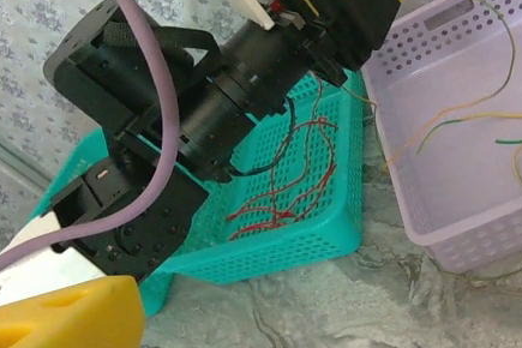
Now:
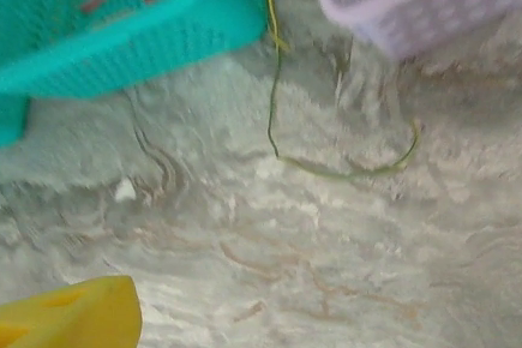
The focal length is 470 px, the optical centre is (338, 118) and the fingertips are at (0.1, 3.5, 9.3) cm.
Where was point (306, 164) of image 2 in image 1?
[385, 347]
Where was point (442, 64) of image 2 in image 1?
[485, 279]
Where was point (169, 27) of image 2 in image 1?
[303, 237]
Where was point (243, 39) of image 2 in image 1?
[345, 250]
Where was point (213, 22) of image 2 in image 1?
[331, 237]
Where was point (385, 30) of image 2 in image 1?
[446, 252]
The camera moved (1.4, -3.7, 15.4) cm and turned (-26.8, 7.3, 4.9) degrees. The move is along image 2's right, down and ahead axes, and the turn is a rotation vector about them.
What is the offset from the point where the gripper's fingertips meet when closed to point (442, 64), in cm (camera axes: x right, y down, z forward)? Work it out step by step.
Same point in image 1: (485, 279)
Lens distortion: small, but there's too little parallax to triangulate reliably
Estimated depth ~ 28.5 cm
Right of the camera = (x - centre x) * depth / focal length = (442 - 338) * 28.5 / 470 = 6.3 cm
Down from the camera = (y - centre y) * depth / focal length = (64 - 118) * 28.5 / 470 = -3.3 cm
Offset = (right, down, depth) - fingertips = (6.3, -3.3, 28.5) - (0.1, 3.5, 9.3) = (6.2, -6.8, 19.2) cm
Is that point where the fingertips would close? no
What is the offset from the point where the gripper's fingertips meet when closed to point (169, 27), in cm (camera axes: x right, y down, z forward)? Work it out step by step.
Same point in image 1: (303, 237)
Lens distortion: small
Corrected for the turn = (303, 237) rotated by (26.8, -7.3, -4.9) degrees = (242, 18)
Disparity in x = 242 - 169 = 73 px
Pixels from centre = 242 - 338 = -96 px
Depth = (focal length * move right - pixels from centre * move ahead) / disparity = (470 * 1.4 - (-96) * 15.4) / 73 = (658 - (-1478.4)) / 73 = 2136.4 / 73 = 29.3 cm
Right of the camera = (x - centre x) * depth / focal length = (169 - 338) * 29.3 / 470 = -10.5 cm
Down from the camera = (y - centre y) * depth / focal length = (27 - 118) * 29.3 / 470 = -5.7 cm
Offset = (right, down, depth) - fingertips = (-10.5, -5.7, 29.3) - (0.1, 3.5, 9.3) = (-10.6, -9.2, 20.0) cm
Is that point where the fingertips would close? no
